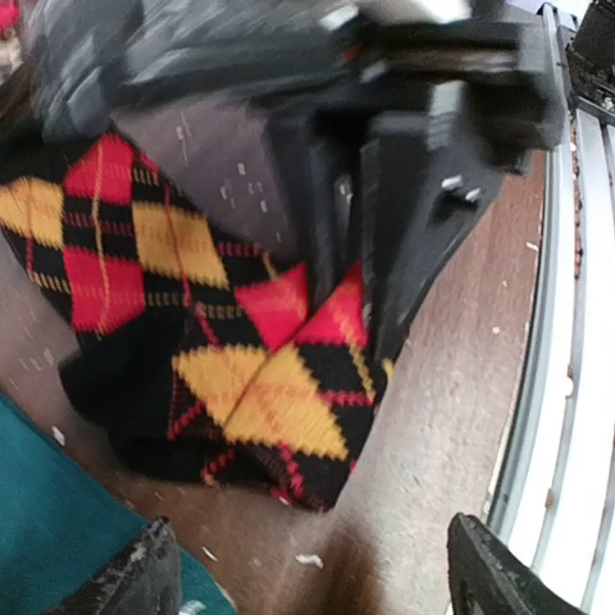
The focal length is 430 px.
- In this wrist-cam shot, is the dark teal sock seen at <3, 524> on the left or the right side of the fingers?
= left
